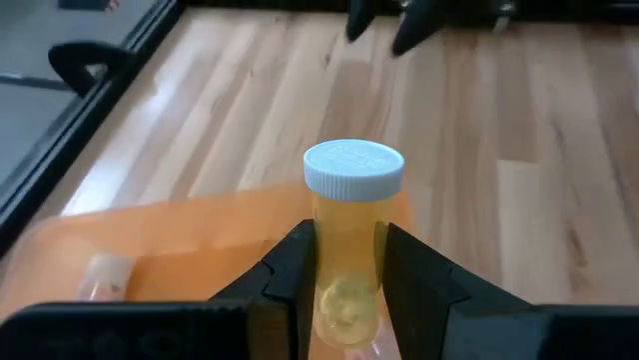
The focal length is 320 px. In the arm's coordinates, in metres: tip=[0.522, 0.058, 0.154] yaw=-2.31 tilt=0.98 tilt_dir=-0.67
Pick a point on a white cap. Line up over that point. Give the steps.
White cap: at (353, 167)
Spot straight below the gripper: (351, 239)
Offset right in the image ≈ 0.002 m
Offset up in the image ≈ 0.005 m
Image right, in the arm's axes = (cos(yaw), sin(yaw)) = (cos(-2.31), sin(-2.31)) = (-0.674, -0.739)
Image up, in the arm's axes = (-sin(yaw), cos(yaw)) = (0.739, -0.674)
Move = offset right × image right + offset up × image up = 0.002 × (-0.674, -0.739) + 0.005 × (0.739, -0.674) = (0.002, -0.005) m
New position = tip + move = (0.522, 0.058) + (0.002, -0.005) = (0.524, 0.053) m
Distance to move = √(0.002² + (-0.005)²) = 0.005 m
Lined up before the move (within 0.02 m)? 0.005 < 0.02, so yes
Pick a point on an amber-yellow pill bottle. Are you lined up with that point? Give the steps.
Amber-yellow pill bottle: at (345, 249)
Spot straight below the gripper: (351, 239)
Offset right in the image ≈ -0.002 m
Offset up in the image ≈ -0.010 m
Image right, in the arm's axes = (cos(yaw), sin(yaw)) = (cos(-2.31), sin(-2.31)) = (-0.674, -0.739)
Image up, in the arm's axes = (-sin(yaw), cos(yaw)) = (0.739, -0.674)
Move = offset right × image right + offset up × image up = -0.002 × (-0.674, -0.739) + (-0.010) × (0.739, -0.674) = (-0.006, 0.008) m
New position = tip + move = (0.522, 0.058) + (-0.006, 0.008) = (0.516, 0.066) m
Distance to move = √((-0.006)² + 0.008²) = 0.010 m
Lined up (within 0.02 m)? 0.010 < 0.02, so yes
